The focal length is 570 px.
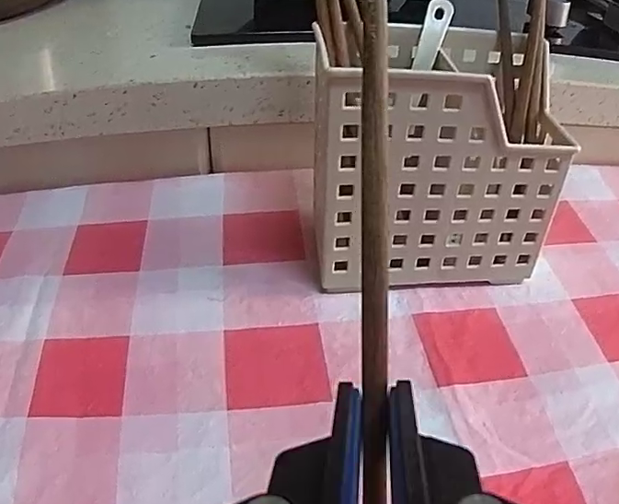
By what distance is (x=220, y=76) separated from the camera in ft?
1.27

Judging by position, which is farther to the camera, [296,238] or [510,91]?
[296,238]

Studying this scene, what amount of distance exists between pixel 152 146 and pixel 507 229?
274 mm

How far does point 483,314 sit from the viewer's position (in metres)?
0.34

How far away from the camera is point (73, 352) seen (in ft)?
1.03

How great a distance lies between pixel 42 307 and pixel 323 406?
7.64 inches

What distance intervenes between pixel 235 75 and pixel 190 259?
0.13 meters

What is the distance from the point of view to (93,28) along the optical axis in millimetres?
498

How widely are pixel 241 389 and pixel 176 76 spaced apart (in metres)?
0.23

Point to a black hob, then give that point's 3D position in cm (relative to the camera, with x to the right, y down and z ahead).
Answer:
[468, 0], at (17.5, -28.9, 58.6)

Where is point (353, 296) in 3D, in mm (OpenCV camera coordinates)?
(27, 28, 355)

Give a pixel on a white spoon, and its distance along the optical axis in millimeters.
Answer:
[432,28], 322 millimeters

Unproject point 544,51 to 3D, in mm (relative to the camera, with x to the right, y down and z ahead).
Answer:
(147, -129, 324)

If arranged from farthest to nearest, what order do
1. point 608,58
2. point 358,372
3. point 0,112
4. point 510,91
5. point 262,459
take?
point 608,58
point 0,112
point 510,91
point 358,372
point 262,459

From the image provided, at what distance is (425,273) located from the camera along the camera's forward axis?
350 millimetres

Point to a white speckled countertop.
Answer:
(27,71)

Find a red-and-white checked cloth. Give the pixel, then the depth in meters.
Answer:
(100, 355), 0.313 meters

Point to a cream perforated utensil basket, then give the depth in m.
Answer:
[432,191], 0.312 m

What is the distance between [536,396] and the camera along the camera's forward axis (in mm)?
291

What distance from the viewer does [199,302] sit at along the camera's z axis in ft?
1.14

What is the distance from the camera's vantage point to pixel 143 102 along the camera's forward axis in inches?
15.30

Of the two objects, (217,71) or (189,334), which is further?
(217,71)

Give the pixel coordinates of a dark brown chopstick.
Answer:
[375,207]
